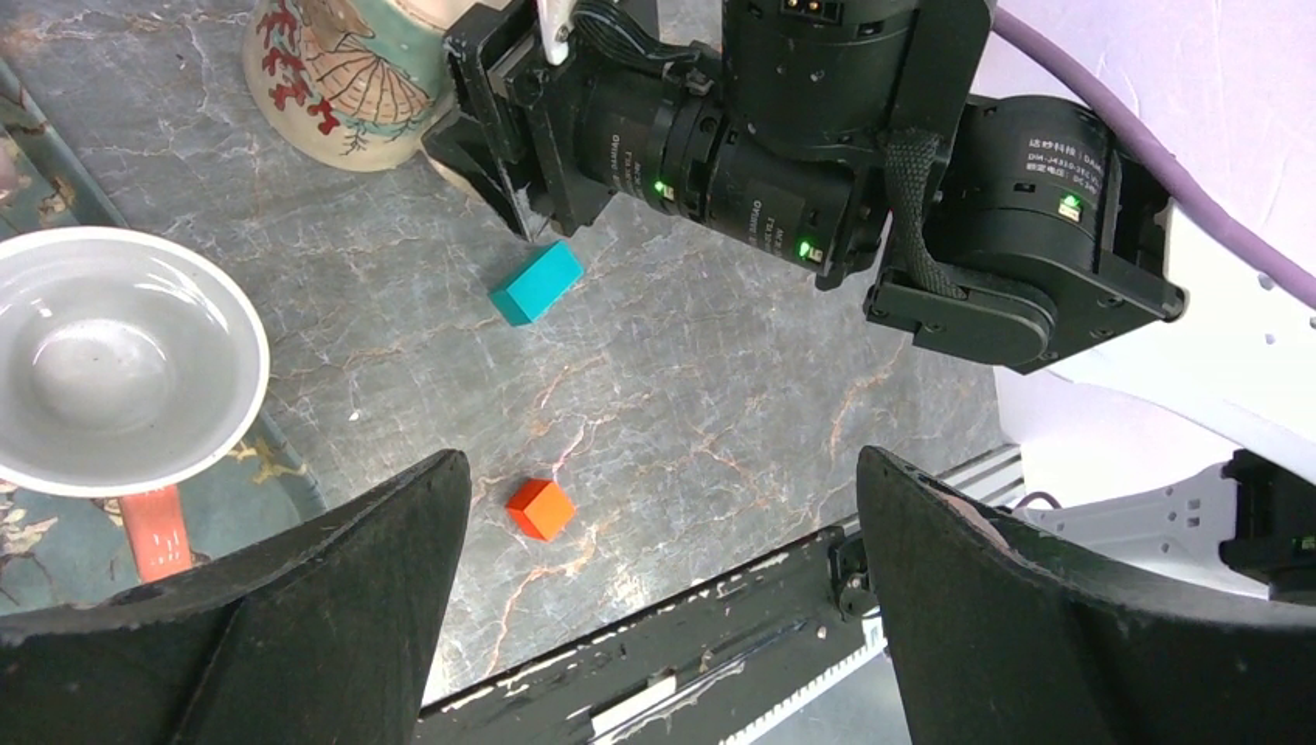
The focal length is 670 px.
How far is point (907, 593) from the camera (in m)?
0.117
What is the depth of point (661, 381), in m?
0.476
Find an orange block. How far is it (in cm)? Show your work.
Location: (540, 508)
Edges: (521, 529), (560, 489)
Span in the image = √((560 - 521)² + (529 - 489)²) = 56 px
Physical span ≈ 3.1 cm
Distance = focal length · physical span / span in the image = 670 · 3.1 / 56 = 37.1 cm
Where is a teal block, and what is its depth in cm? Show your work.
Location: (528, 294)
Edges: (503, 313), (573, 256)
Span in the image = √((573 - 503)² + (313 - 256)²) = 90 px
Physical span ≈ 5.4 cm
Distance = focal length · physical span / span in the image = 670 · 5.4 / 90 = 40.2 cm
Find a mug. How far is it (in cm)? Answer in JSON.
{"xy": [345, 70], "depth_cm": 27.7}
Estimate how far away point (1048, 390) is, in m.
0.804
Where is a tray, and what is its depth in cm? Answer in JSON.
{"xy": [65, 557], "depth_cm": 26.6}
